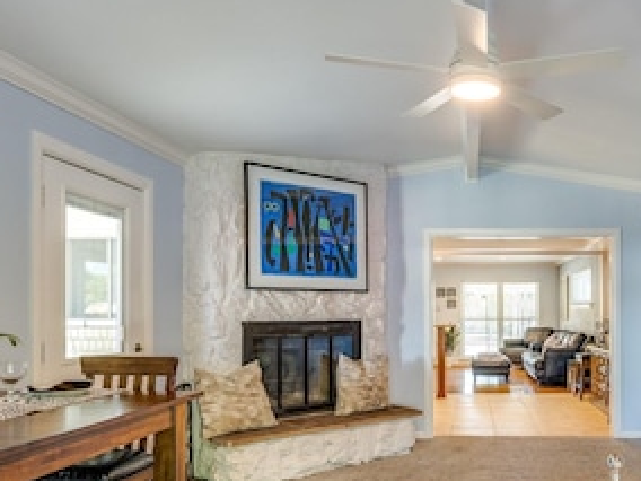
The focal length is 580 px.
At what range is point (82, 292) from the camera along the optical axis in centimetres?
391

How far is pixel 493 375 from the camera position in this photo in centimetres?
909

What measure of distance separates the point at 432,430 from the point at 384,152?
105 inches

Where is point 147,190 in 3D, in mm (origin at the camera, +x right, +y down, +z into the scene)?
(-1111, -306, 4556)

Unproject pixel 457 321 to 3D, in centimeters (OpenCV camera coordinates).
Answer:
(315, 186, 1278)

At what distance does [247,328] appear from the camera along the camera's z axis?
4.92 meters

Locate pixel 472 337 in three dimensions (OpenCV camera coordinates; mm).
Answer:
(3559, 2255, 12858)

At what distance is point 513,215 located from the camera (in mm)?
5444

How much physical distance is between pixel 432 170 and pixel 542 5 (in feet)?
10.1

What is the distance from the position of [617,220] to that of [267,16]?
3.88m

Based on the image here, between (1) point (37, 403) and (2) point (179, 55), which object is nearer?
(1) point (37, 403)

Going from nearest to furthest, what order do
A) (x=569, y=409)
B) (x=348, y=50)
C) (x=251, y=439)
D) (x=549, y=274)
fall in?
(x=348, y=50) → (x=251, y=439) → (x=569, y=409) → (x=549, y=274)

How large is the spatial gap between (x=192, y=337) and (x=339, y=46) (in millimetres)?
2625

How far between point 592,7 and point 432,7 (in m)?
0.73

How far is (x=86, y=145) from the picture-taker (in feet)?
13.0

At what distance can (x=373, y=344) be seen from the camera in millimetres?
5344

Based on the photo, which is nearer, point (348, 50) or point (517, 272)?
point (348, 50)

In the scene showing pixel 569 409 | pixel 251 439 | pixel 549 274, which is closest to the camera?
pixel 251 439

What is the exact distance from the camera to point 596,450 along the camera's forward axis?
4.46 m

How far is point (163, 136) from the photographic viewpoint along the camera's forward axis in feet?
15.1

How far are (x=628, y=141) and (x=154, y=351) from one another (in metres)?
3.86

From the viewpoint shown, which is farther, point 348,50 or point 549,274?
point 549,274

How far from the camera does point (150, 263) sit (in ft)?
14.8
